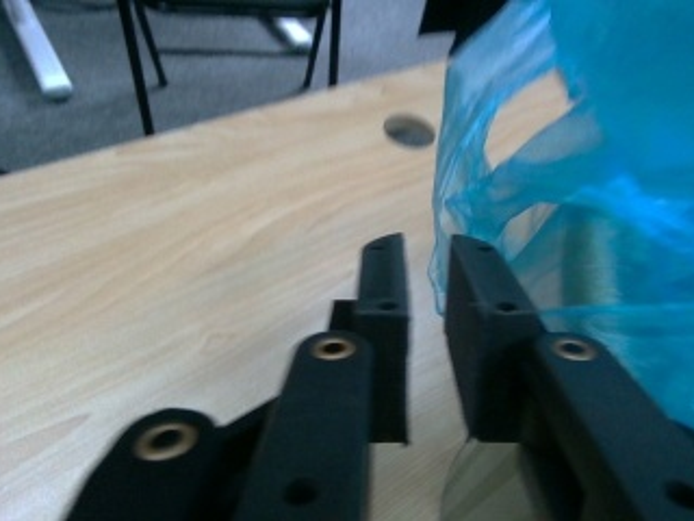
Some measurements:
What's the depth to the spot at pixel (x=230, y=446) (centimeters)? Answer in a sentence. The spot at pixel (x=230, y=446) appears at a camera distance of 6.5 cm.
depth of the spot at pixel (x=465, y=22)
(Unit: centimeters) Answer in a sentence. From the viewpoint of this photo, the spot at pixel (x=465, y=22) is 140.1 cm away.
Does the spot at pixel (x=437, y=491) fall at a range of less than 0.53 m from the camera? yes
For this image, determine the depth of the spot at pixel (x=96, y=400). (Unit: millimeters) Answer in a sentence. The spot at pixel (x=96, y=400) lies at roughly 261 mm from the camera.
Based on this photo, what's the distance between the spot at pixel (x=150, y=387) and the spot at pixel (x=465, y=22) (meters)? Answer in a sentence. The distance from the spot at pixel (x=150, y=387) to the spot at pixel (x=465, y=22) is 1.459 m.
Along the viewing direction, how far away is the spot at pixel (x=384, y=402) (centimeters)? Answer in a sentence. The depth of the spot at pixel (x=384, y=402) is 8.0 cm.
